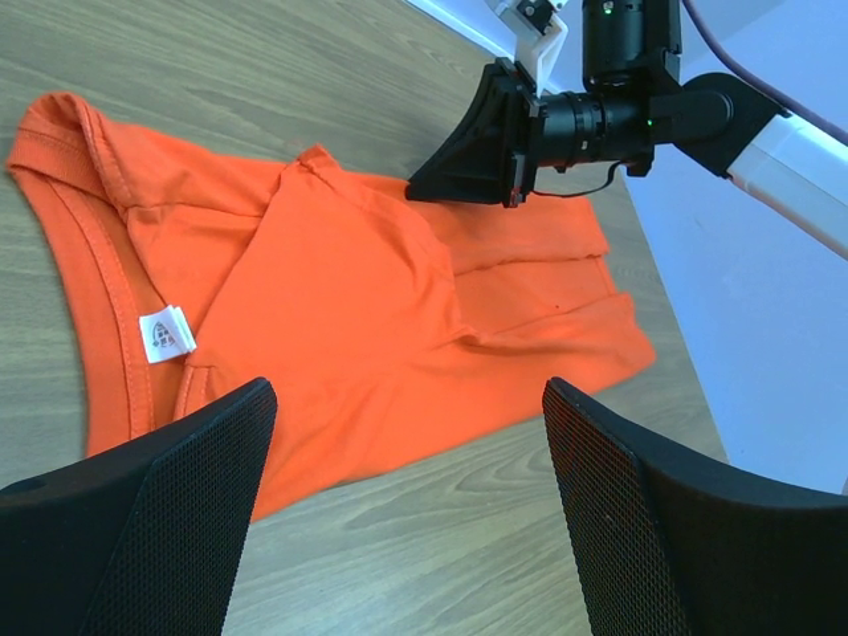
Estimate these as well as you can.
Q1. Would nudging the camera rightward bring the small white label located at [166, 334] closer to the middle of the view?
A1. no

Q2. If the small white label located at [166, 334] were shoved to the left across the picture, would it head toward the middle or the edge?
A2. the edge

